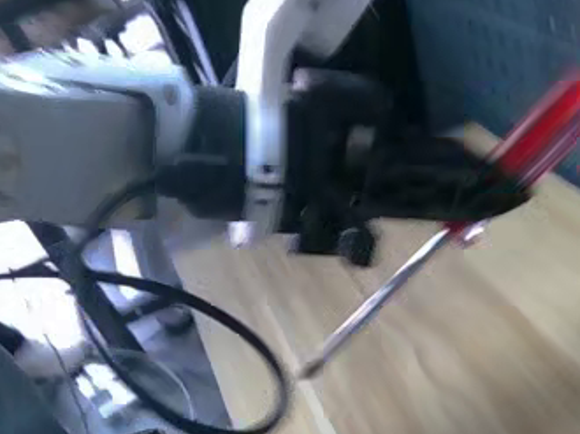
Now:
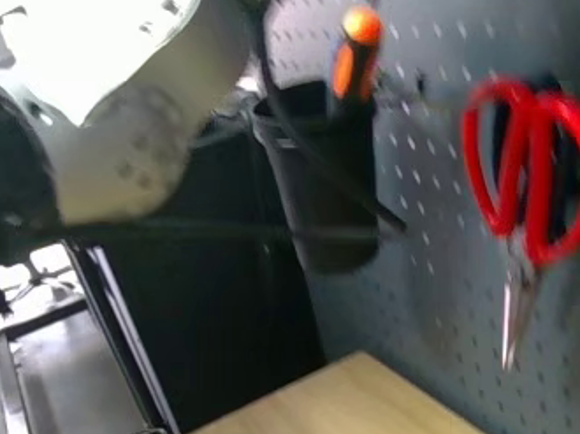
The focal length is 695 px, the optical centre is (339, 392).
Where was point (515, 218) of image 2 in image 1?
out of view
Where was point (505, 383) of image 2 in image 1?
out of view
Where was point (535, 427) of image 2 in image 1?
out of view
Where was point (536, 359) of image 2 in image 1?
out of view
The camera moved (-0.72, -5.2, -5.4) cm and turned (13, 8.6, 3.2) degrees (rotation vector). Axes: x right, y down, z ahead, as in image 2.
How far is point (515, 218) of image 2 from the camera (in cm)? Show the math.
In image 1: out of view, so can't triangulate
Depth by eye ~ 34.8 cm
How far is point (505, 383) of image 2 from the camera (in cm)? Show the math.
In image 1: out of view, so can't triangulate
Depth by eye ~ 50.1 cm
